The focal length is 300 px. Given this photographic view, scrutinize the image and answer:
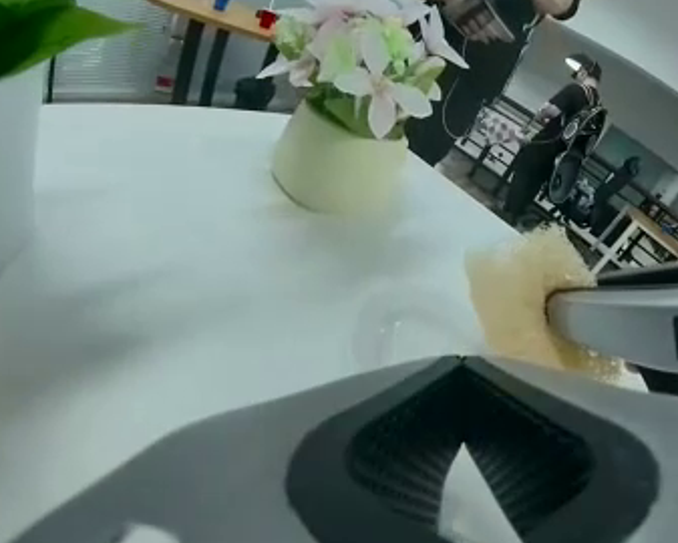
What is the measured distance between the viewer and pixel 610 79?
1957 mm

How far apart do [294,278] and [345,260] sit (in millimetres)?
45

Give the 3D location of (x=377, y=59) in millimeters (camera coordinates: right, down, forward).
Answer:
(15, -128, 159)

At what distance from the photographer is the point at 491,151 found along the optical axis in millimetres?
2829

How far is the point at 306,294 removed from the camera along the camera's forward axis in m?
0.205

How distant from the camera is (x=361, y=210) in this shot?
28.7cm

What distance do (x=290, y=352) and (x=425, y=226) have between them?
20.9cm

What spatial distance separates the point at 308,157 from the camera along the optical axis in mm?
242

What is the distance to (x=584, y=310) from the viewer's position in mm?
107

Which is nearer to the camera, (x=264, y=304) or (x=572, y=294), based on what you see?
(x=572, y=294)

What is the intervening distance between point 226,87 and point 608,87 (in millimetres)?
3756

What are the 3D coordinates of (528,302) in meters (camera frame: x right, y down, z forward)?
(0.090, 0.019, 0.130)

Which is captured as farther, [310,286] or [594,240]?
[594,240]

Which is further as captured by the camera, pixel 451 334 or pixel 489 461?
pixel 451 334

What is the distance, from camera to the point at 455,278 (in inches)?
10.49

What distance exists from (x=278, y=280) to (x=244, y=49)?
6.884 ft

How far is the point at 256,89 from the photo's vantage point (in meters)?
1.650

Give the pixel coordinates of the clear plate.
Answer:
[401, 336]
